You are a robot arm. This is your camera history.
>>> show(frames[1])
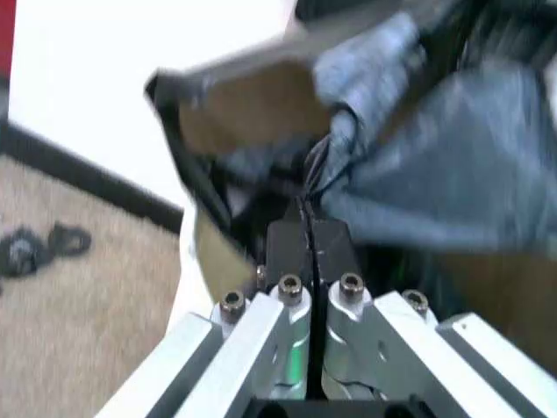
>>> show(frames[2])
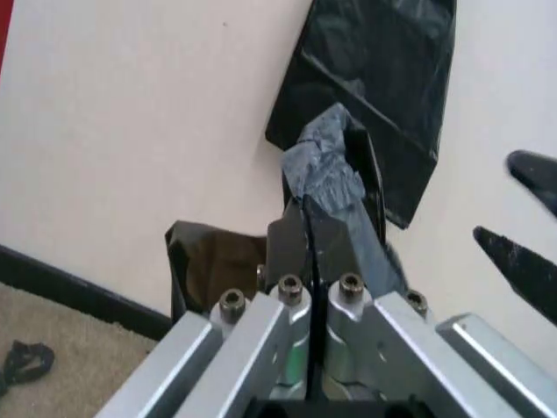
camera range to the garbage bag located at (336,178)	0.137 m
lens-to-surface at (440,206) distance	0.624 m
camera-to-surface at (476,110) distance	0.575 m
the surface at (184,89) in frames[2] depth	0.484 m
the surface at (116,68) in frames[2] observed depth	0.459 m
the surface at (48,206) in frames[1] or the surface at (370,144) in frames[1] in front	the surface at (370,144) in frames[1]
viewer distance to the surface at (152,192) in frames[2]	0.521 m
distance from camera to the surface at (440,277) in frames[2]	0.677 m
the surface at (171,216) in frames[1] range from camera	0.598 m
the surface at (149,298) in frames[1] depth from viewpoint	0.486 m
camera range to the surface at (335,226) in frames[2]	0.111 m
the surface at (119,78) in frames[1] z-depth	0.498 m
